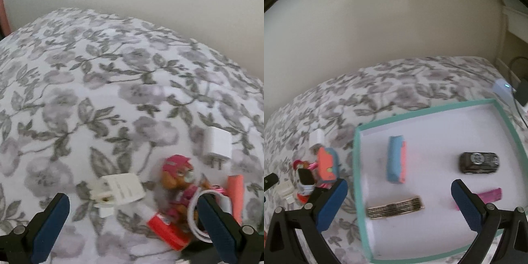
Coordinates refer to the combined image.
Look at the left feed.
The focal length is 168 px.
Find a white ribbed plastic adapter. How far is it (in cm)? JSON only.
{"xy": [118, 190], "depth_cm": 15.3}
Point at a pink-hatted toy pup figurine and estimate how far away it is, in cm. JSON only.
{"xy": [178, 180], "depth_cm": 18.1}
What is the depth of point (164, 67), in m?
0.300
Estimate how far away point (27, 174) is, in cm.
19.7
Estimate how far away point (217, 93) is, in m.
0.281
